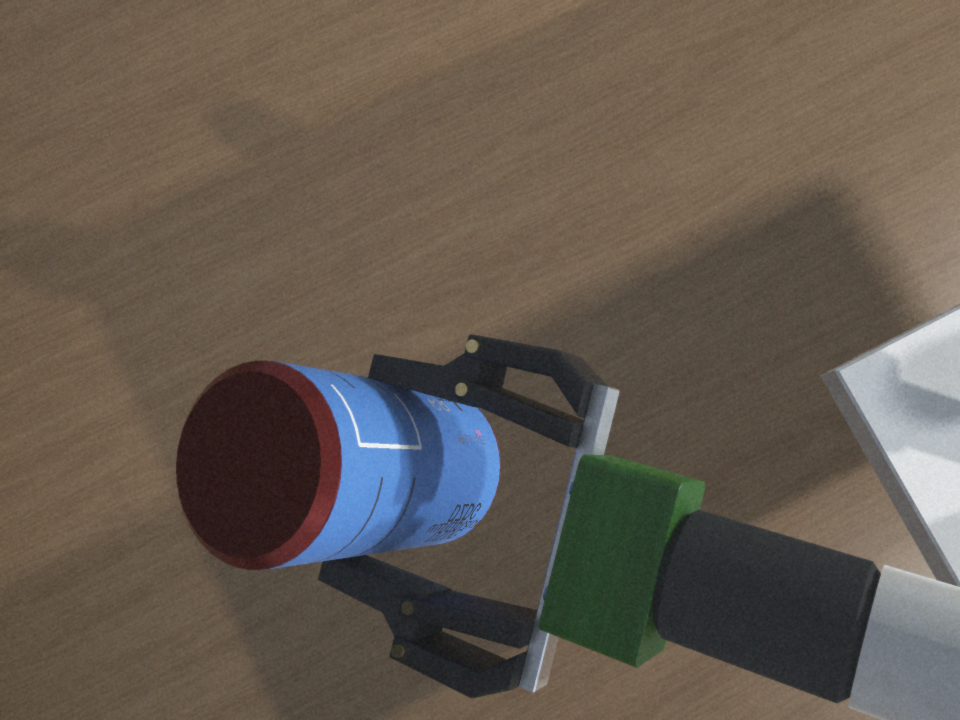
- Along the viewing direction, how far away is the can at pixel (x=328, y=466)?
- 26.9 centimetres
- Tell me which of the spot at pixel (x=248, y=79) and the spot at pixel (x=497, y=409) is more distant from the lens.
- the spot at pixel (x=248, y=79)
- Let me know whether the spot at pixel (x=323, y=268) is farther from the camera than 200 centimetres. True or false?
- false
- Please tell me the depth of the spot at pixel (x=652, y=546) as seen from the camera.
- 26.5 centimetres
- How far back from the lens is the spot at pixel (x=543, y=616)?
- 27.8 centimetres
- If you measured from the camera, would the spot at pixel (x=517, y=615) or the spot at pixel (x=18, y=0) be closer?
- the spot at pixel (x=517, y=615)
